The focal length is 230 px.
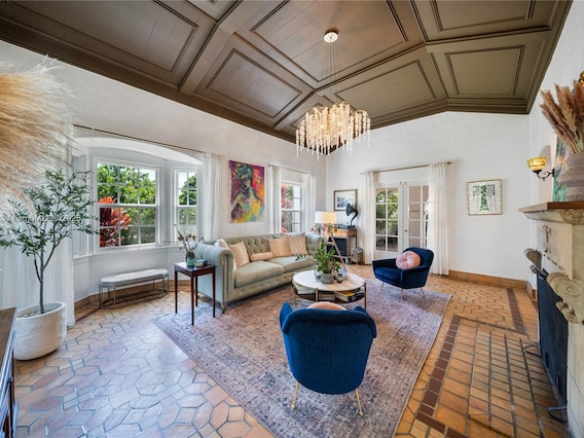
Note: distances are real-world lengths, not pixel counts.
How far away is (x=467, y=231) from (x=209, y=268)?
197 inches

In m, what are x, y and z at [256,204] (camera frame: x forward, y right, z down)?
(4.98, -0.79, -0.32)

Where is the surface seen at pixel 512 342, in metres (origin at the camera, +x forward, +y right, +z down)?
(2.61, 2.29, 1.30)

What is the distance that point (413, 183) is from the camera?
18.3ft

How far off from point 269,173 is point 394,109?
3043 mm

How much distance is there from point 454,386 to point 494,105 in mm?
4836

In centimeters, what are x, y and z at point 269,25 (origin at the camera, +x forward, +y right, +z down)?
(293, -29, -243)

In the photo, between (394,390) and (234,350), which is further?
(234,350)

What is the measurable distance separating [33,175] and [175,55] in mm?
3310

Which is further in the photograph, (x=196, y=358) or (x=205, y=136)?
(x=205, y=136)

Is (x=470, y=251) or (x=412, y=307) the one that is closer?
(x=412, y=307)

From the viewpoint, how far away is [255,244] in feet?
14.6

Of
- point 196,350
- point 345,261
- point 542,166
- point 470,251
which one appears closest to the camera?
point 196,350

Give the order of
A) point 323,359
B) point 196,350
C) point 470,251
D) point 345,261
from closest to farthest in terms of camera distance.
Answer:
point 323,359 → point 196,350 → point 470,251 → point 345,261

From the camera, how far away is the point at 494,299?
12.6 ft

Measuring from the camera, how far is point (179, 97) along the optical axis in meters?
3.59

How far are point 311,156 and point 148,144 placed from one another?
4011 millimetres

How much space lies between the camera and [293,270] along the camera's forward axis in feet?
13.9

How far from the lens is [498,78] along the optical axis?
3.92m

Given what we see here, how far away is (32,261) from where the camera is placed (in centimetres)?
245

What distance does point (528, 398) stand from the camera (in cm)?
187

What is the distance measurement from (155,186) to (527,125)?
6.72 meters

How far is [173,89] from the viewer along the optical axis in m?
3.50
